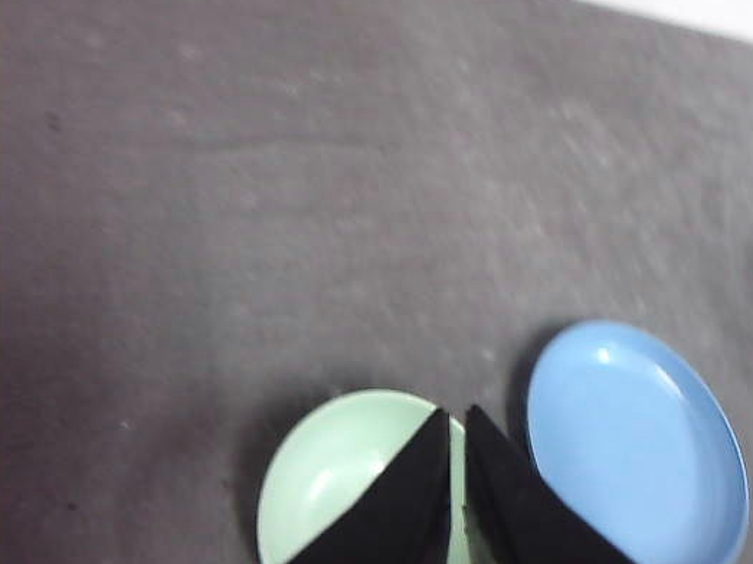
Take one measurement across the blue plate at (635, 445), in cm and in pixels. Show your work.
Real span ≈ 20.0 cm
Edge pixels: (544, 351), (741, 547)
Span in the image = sqrt((741 - 544)^2 + (547 - 351)^2) = 278 px
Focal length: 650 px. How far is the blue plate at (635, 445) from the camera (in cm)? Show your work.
Depth = focal length * real span / span in the image = 650 * 20.0 / 278 = 46.8 cm
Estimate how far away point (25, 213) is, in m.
0.39
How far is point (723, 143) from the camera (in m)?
0.85
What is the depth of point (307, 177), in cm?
50.0
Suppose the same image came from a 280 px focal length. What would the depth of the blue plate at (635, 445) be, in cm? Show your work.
Depth = focal length * real span / span in the image = 280 * 20.0 / 278 = 20.1 cm
